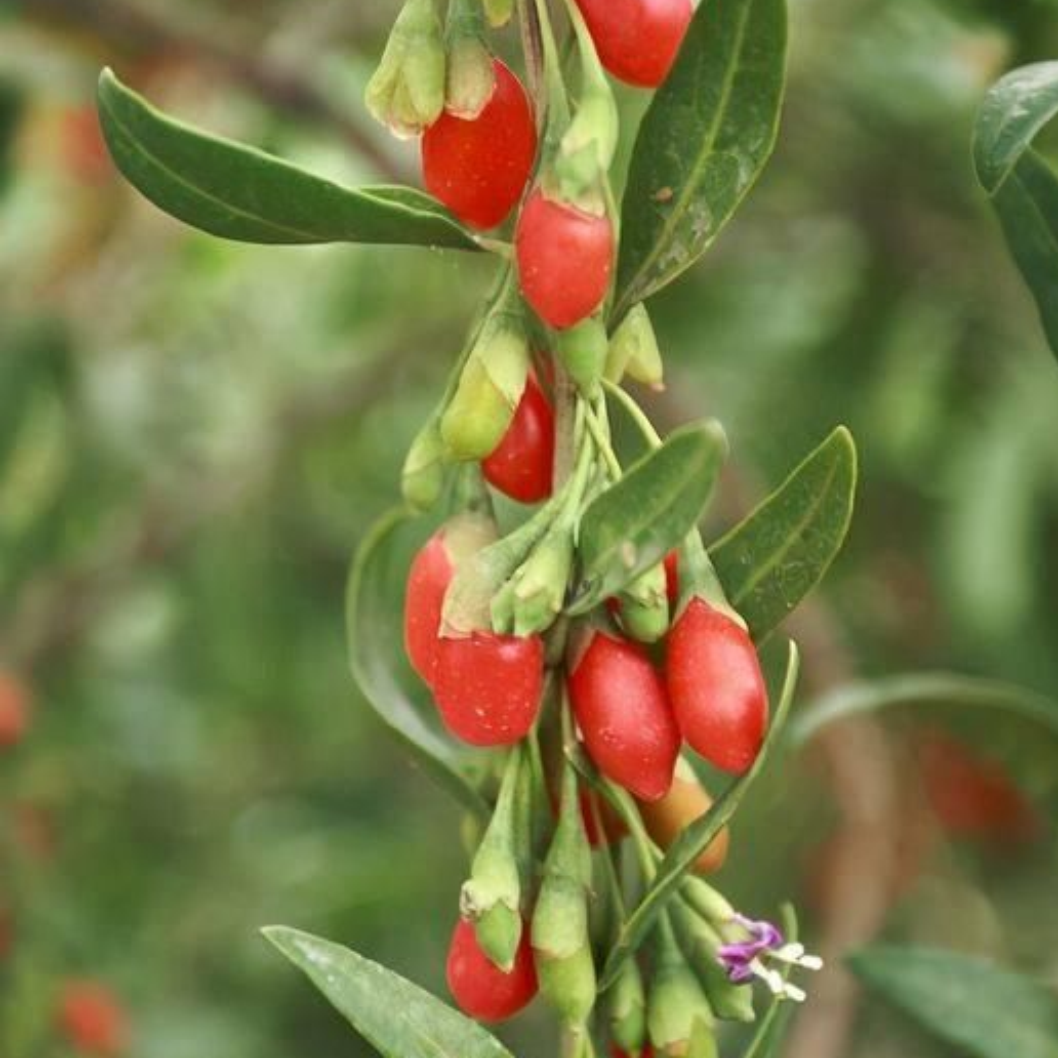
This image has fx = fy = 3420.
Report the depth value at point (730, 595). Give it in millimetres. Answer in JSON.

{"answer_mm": 297}

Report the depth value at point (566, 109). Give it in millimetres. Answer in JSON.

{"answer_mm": 284}

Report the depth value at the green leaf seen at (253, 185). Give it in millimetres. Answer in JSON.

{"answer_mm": 281}

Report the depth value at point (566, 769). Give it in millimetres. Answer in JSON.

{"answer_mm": 293}

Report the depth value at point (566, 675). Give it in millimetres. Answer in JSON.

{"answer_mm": 294}

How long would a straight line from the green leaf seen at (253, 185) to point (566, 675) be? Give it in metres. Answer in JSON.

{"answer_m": 0.050}

